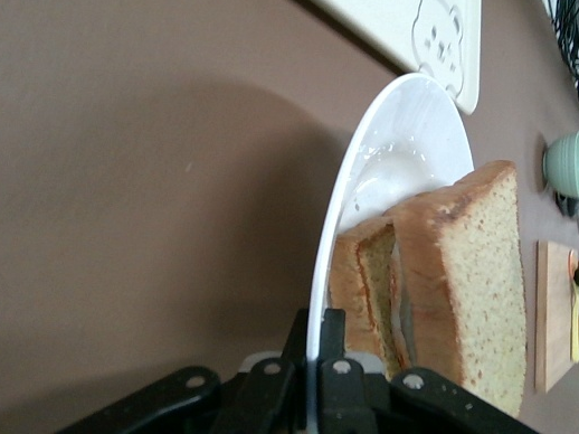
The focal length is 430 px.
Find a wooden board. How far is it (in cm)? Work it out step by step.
Position in the image: (554, 300)
Edge pixels: (554, 384), (556, 244)
Size in pixels = √((556 - 554)² + (384 - 244)²) = 140 px
Physical size ≈ 23.5 cm
Depth = focal length × physical size / size in pixels = 430 × 23.5 / 140 = 72.2 cm
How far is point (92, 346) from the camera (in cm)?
15.1
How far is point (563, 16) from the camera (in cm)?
97.5
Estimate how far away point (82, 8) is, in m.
0.152
